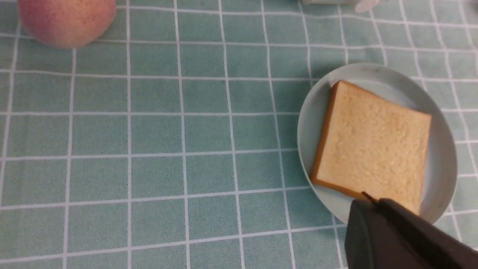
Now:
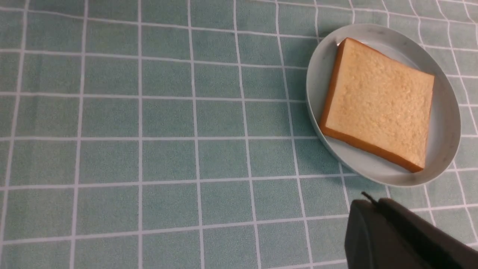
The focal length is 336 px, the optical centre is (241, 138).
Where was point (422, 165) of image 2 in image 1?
[417, 212]
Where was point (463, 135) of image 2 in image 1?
[461, 175]
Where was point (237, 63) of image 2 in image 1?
[228, 113]
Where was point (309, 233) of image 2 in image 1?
out of view
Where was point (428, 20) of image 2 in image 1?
[426, 52]
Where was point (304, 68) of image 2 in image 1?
[296, 113]
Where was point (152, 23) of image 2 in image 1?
[141, 76]
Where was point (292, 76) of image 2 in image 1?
[284, 123]
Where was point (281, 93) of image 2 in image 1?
[273, 142]
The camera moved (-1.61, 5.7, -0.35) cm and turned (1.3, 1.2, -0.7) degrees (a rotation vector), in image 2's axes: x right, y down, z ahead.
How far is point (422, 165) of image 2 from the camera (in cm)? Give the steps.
Same point in image 1: (417, 212)
Lens distortion: small
Without the rotation = (417, 212) rotated by (-1.3, -1.2, 0.7) degrees = (408, 221)
Disparity in y = 221 − 165 = 56 px
Pixels from centre = 221 − 138 = 83 px
Depth = (focal length × move down − pixels from centre × move ahead) ÷ disparity = (336 × 5.7 − 83 × (-0.35)) ÷ 56 = (1915.2 − (-29.05)) ÷ 56 = 1944.25 ÷ 56 = 34.7 cm
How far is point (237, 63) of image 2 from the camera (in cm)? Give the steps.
Same point in image 1: (228, 113)
Lens distortion: small
Without the rotation = (228, 113) rotated by (-1.3, -1.2, 0.7) degrees = (221, 120)
Disparity in y = 120 − 63 = 57 px
Pixels from centre = 120 − 138 = -18 px
Depth = (focal length × move down − pixels from centre × move ahead) ÷ disparity = (336 × 5.7 − (-18) × (-0.35)) ÷ 57 = (1915.2 − 6.3) ÷ 57 = 1908.9 ÷ 57 = 33.5 cm
